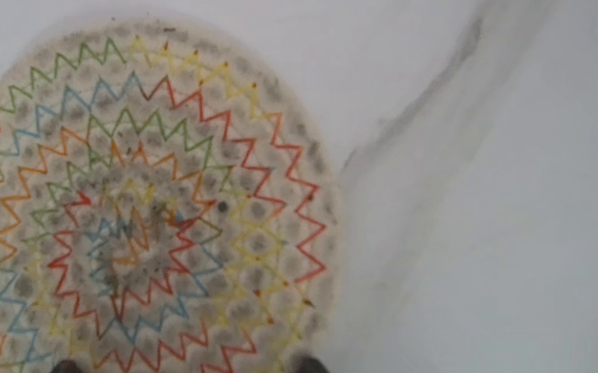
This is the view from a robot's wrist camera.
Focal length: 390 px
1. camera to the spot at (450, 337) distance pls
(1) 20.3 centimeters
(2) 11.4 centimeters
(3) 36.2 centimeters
2
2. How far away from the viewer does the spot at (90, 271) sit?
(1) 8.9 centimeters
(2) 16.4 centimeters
1
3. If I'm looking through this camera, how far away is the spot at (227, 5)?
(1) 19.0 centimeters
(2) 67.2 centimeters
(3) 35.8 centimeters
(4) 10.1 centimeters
4
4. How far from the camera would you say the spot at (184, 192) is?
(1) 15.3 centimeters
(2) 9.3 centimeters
2
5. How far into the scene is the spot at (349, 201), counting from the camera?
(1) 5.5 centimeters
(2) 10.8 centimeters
2
